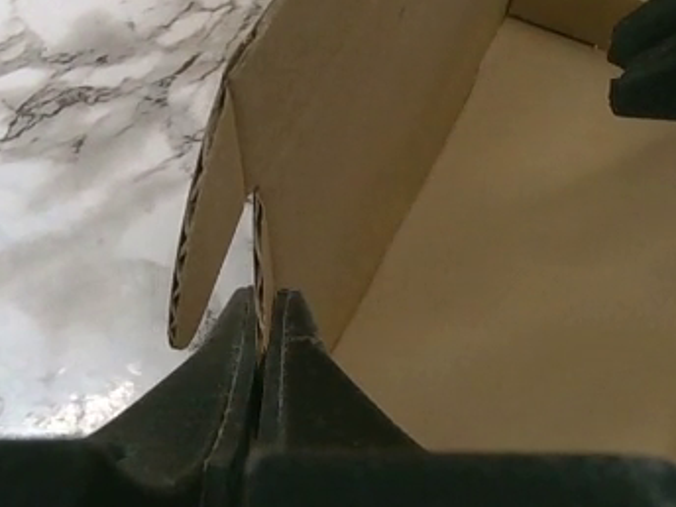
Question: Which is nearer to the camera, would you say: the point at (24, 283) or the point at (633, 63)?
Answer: point at (633, 63)

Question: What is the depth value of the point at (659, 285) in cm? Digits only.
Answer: 29.2

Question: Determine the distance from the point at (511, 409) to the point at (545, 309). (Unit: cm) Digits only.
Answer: 3.9

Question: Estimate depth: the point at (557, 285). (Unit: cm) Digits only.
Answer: 28.7

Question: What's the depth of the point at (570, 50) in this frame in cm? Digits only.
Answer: 31.8

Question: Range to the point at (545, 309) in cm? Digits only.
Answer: 28.4

